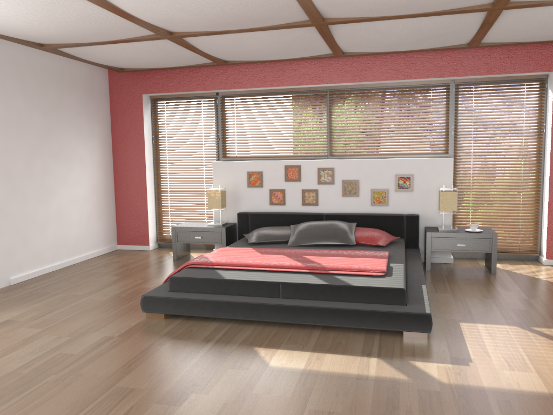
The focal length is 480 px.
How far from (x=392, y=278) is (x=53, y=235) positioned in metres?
3.88

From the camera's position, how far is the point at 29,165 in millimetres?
5105

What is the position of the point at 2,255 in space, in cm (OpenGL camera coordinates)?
(-273, -48, -478)

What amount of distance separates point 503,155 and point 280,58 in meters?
2.78

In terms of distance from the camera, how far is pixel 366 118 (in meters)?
5.84

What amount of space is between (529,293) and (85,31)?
448cm

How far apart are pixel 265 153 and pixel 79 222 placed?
8.09ft

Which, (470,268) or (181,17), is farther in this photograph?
(470,268)

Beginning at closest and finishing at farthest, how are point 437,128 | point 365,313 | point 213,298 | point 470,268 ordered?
point 365,313
point 213,298
point 470,268
point 437,128

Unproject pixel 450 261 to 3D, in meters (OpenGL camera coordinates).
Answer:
(1.99, -0.62, -5.48)

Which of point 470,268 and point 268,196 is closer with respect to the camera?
point 470,268

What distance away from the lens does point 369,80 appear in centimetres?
560

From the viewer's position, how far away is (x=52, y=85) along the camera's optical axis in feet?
17.8

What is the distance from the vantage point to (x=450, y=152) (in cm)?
566

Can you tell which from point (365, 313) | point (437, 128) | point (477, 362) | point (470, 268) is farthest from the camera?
point (437, 128)

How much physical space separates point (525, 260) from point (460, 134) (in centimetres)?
165

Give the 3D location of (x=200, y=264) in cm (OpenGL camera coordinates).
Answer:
(-66, -49, -415)

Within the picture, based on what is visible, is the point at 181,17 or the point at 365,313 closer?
the point at 365,313

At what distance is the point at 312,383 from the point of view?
2653mm

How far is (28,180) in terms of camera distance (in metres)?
5.10

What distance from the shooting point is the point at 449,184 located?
5.41 m

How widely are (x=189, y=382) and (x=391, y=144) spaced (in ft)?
13.2

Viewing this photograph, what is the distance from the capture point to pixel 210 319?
12.3ft
